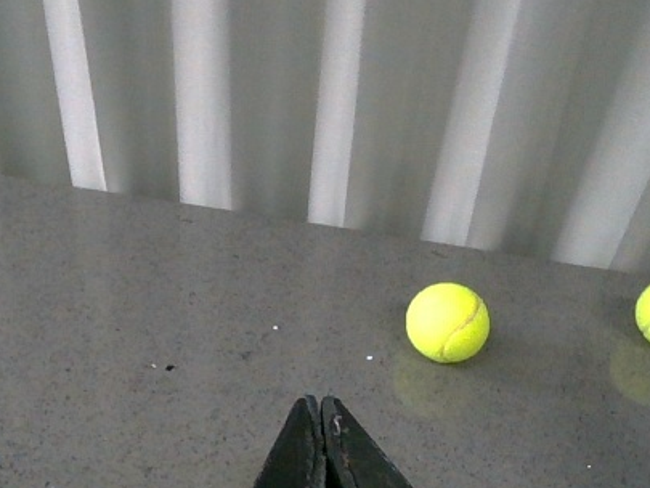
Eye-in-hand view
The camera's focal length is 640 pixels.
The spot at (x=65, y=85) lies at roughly sixty-nine centimetres from the camera.
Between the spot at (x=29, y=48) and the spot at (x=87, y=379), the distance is forty centimetres.
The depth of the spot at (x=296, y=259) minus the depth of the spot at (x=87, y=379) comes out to nineteen centimetres.
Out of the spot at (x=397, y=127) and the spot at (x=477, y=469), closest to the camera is the spot at (x=477, y=469).
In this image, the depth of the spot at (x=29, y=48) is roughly sixty-seven centimetres.
